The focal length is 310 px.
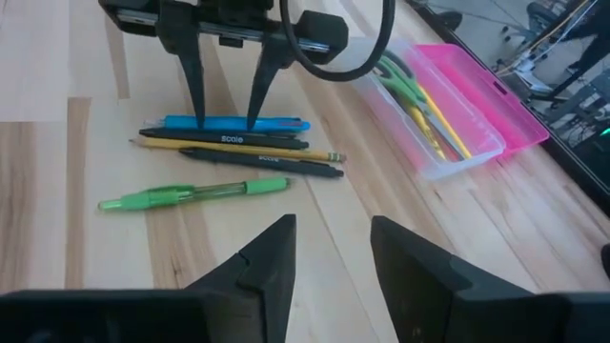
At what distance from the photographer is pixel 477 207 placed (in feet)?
1.139

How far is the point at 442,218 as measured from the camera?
31.5 centimetres

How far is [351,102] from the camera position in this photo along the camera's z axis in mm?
379

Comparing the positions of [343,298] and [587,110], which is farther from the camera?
[587,110]

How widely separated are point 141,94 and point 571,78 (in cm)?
377.8

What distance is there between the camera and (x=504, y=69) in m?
3.151

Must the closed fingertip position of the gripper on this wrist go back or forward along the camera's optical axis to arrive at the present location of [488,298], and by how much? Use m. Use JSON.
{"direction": "back", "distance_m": 0.057}

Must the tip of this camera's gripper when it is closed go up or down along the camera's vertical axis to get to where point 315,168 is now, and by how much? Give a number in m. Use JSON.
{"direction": "up", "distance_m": 0.024}

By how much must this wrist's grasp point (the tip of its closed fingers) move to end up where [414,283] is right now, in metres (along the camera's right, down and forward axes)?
(0.015, 0.007, -0.036)

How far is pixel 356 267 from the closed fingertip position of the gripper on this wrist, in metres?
0.150

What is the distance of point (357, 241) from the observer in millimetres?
261

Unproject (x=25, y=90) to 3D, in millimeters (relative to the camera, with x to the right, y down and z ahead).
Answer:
(-213, -64, 233)

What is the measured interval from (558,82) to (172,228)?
3926 mm

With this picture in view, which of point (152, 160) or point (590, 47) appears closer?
point (152, 160)

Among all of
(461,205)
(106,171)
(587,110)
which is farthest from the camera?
(587,110)

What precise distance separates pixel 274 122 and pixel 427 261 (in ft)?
0.790

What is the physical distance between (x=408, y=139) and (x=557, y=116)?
3.446 metres

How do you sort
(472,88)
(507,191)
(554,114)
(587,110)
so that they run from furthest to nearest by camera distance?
1. (554,114)
2. (587,110)
3. (472,88)
4. (507,191)

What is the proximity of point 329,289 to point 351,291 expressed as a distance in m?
0.018

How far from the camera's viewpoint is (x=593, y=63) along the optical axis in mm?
2714

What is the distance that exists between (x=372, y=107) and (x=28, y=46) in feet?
1.108

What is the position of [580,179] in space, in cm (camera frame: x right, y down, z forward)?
(42.0, 0.8, 46.6)

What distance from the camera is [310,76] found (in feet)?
1.252

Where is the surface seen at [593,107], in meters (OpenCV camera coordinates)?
(2.496, -0.585, 2.655)

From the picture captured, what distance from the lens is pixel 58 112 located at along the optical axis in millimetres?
232

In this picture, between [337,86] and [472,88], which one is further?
[472,88]

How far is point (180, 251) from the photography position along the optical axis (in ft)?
0.674
